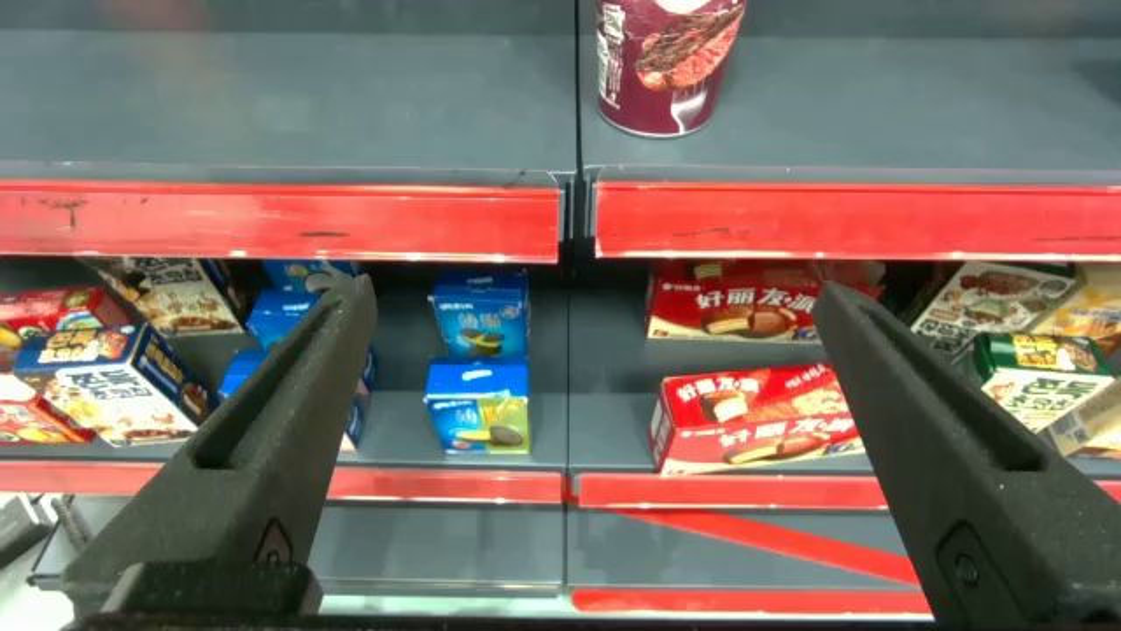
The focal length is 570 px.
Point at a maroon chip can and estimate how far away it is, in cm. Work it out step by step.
Pixel: (662, 37)
Endpoints: (599, 68), (724, 68)
Size in the image = 724 - 599 = 125 px
True size ≈ 7.5 cm
Distance from the camera = focal length × true size / size in the image = 570 × 7.5 / 125 = 34.2 cm
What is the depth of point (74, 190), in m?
0.316
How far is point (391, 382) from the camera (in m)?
0.676
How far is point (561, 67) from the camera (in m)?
0.397
